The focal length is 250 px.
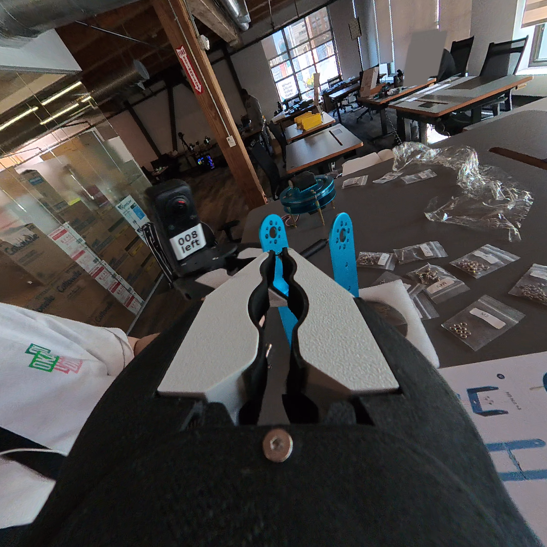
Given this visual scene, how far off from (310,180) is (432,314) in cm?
35.0

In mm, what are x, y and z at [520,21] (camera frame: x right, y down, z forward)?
(3348, -3419, 3217)

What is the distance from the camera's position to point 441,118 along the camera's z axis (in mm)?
2256

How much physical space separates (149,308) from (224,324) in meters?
3.266

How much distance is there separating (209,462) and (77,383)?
34.1 centimetres

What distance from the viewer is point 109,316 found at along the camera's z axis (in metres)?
2.599

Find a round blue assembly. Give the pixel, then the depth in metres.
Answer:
(307, 192), 0.507 metres

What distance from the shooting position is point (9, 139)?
2220 millimetres

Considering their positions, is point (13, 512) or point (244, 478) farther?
point (13, 512)

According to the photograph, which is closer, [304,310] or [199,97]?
[304,310]

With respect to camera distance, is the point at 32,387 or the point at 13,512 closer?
the point at 13,512

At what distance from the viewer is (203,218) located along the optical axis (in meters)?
4.784

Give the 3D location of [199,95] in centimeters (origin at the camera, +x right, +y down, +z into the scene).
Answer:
(-91.1, -220.9, 310.4)

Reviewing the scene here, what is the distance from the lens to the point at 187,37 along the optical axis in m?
2.780

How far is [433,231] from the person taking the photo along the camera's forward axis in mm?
387

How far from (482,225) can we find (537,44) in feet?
17.887

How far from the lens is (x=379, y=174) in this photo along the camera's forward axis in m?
0.621

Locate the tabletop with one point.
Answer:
[385, 220]

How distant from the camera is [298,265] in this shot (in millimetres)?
116
